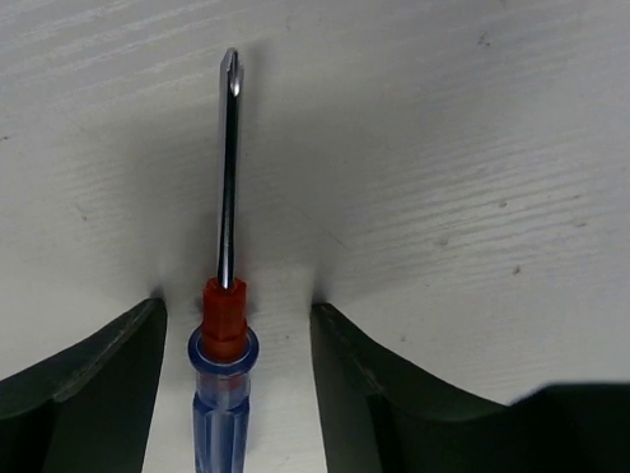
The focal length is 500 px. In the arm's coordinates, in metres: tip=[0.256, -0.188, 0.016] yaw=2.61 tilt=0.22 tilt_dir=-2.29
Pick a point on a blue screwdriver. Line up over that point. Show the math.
Blue screwdriver: at (223, 310)
Spot straight below the gripper: (237, 310)
Offset right in the image ~ -0.003 m
Offset up in the image ~ 0.017 m
Image right, in the arm's axes = (cos(yaw), sin(yaw)) = (cos(2.61), sin(2.61)) = (-0.862, 0.507)
Image up, in the arm's axes = (-sin(yaw), cos(yaw)) = (-0.507, -0.862)
Move = offset right * image right + offset up * image up = -0.003 * (-0.862, 0.507) + 0.017 * (-0.507, -0.862) = (-0.006, -0.016) m
Goal = tip + move = (0.256, -0.188) + (-0.006, -0.016) = (0.250, -0.204) m
Distance to move = sqrt((-0.006)**2 + (-0.016)**2) = 0.017 m
Lined up already (within 0.02 m)? 0.017 < 0.02, so yes
